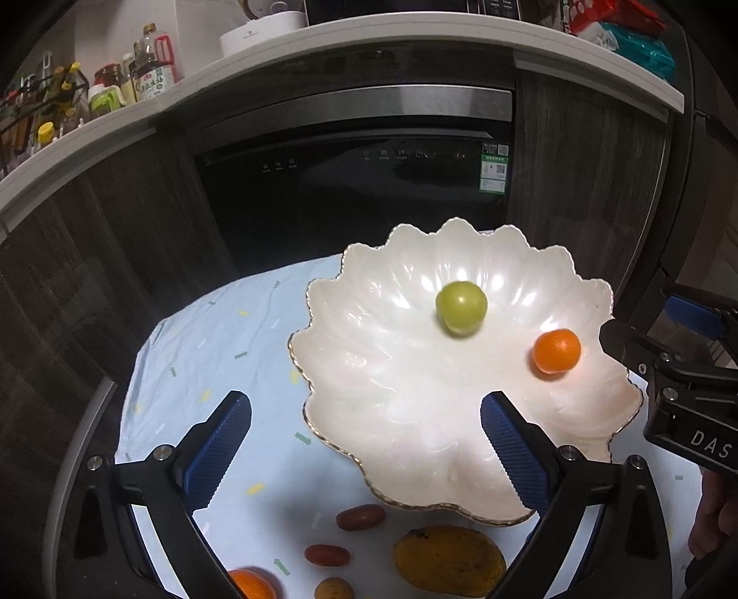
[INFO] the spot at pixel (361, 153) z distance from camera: 0.402 metres.
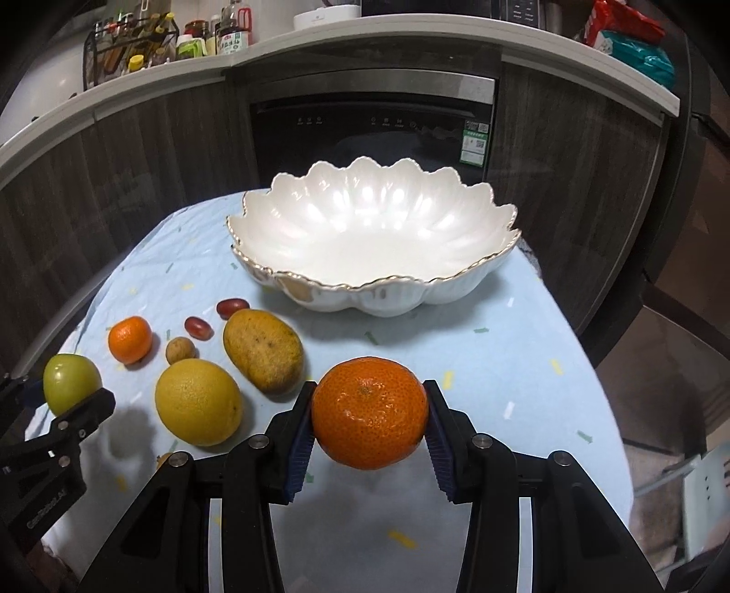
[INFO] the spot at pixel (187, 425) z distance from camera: 0.123 metres.
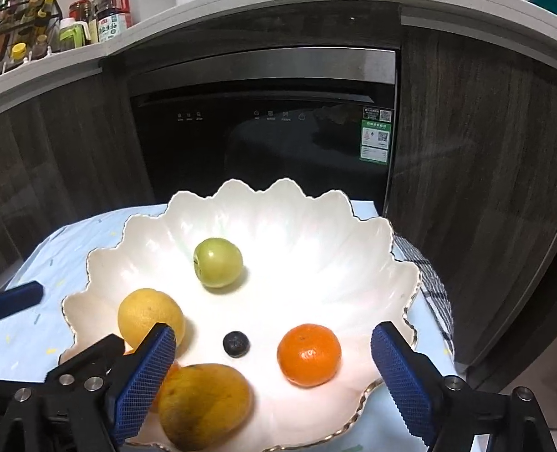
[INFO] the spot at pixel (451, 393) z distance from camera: 0.061 metres.
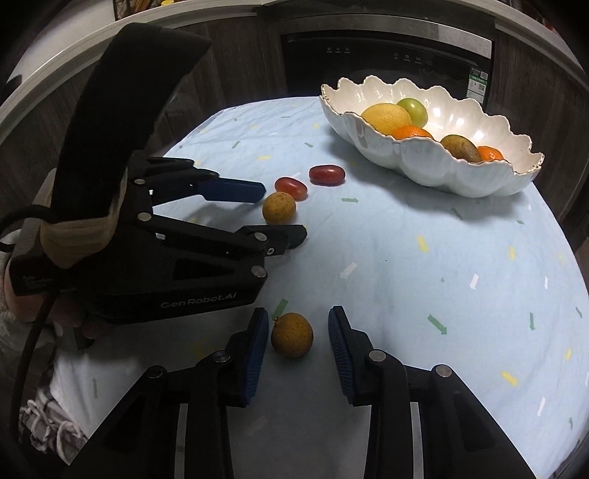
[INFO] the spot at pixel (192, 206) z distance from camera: 0.202 metres.
